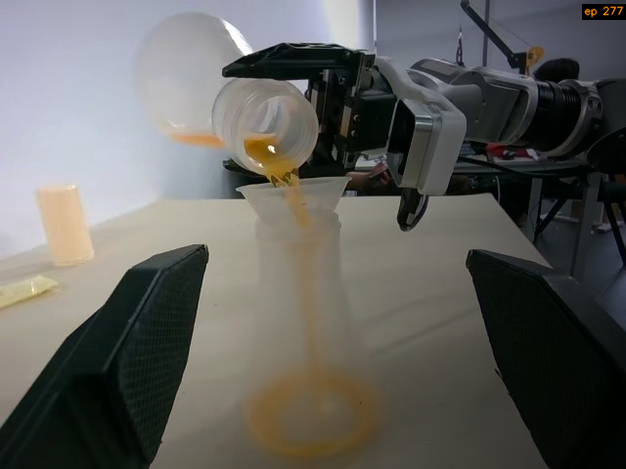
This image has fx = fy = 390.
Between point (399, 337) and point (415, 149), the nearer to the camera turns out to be point (415, 149).
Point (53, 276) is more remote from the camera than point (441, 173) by 0.298 metres.
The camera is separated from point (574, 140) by 0.304 metres.
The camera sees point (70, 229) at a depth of 0.515 metres.
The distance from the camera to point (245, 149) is 0.195 metres.
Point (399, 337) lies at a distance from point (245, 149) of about 0.197 metres.
